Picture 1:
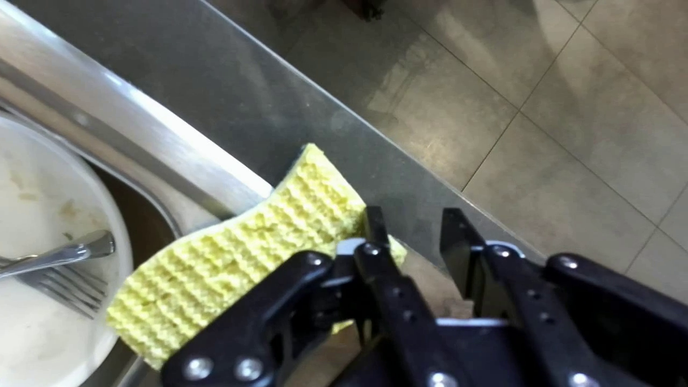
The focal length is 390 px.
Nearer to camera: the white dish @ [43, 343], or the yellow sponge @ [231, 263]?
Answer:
The yellow sponge.
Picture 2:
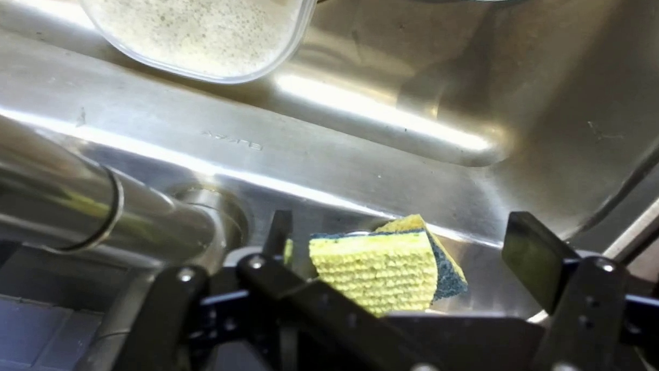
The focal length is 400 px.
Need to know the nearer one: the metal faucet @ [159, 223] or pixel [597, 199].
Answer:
The metal faucet @ [159, 223].
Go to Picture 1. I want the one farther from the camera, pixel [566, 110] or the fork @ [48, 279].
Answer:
Pixel [566, 110].
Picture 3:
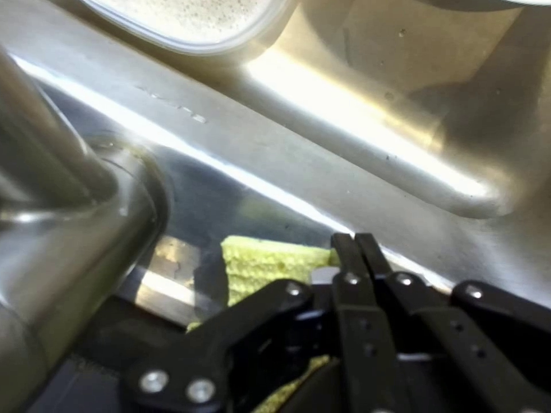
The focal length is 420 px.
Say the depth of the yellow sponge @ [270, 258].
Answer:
0.170 m.
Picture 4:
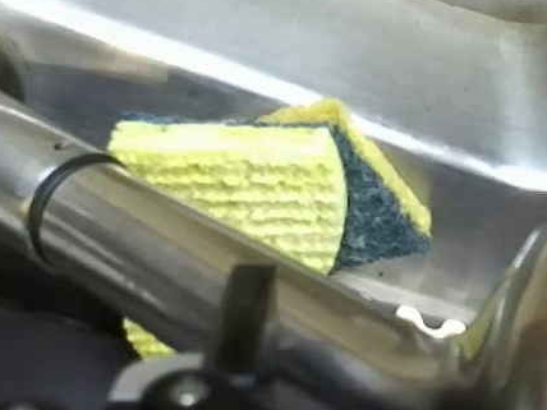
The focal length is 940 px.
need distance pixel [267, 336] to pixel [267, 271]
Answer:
0.019 m.
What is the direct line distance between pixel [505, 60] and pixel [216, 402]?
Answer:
0.288 m.
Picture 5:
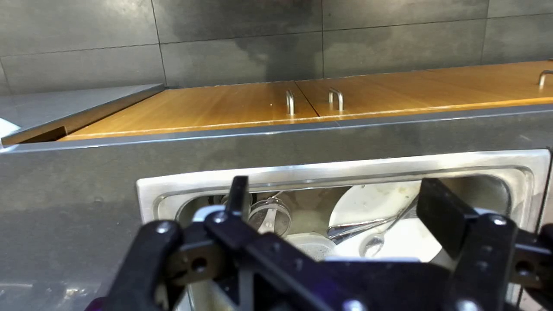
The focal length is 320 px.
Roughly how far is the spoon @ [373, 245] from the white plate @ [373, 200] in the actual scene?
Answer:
0.091 m.
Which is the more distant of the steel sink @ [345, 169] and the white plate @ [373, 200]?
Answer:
The white plate.
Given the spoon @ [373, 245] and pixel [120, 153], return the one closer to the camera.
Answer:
Pixel [120, 153].
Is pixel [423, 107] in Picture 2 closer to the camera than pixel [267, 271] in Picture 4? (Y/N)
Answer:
N.
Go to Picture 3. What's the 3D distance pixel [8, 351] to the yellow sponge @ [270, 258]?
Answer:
0.093 m.
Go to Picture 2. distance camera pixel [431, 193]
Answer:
0.290 m.
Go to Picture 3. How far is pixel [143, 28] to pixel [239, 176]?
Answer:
0.118 m.
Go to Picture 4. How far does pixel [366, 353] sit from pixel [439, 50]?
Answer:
0.222 m.
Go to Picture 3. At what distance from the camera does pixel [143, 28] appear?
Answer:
0.244 m.
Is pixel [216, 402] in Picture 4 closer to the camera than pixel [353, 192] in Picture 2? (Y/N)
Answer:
Y.
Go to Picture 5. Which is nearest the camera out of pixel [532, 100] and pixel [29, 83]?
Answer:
Pixel [532, 100].
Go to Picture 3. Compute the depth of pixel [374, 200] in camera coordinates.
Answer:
0.237 m.
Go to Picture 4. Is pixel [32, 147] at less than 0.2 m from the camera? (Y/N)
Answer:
N.
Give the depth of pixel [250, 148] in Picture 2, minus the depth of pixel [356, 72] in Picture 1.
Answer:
-0.790 m.
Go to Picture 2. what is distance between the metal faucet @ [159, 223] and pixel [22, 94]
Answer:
0.144 m.
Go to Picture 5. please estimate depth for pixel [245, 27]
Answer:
1.174 m.
